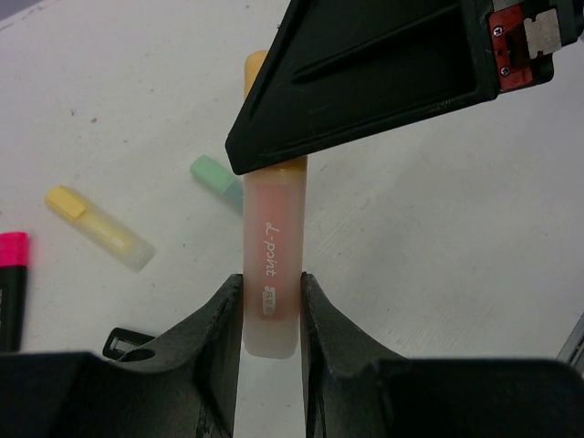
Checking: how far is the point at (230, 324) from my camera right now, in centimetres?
10.1cm, roughly.
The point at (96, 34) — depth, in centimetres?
I'd estimate 43.2cm.
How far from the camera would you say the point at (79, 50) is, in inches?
The point at (79, 50) sits about 16.5in away.
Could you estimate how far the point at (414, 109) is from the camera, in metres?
Looks like 0.096m.
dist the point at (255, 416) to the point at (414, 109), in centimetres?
Roughly 26.8cm.
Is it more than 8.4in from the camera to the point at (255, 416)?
yes
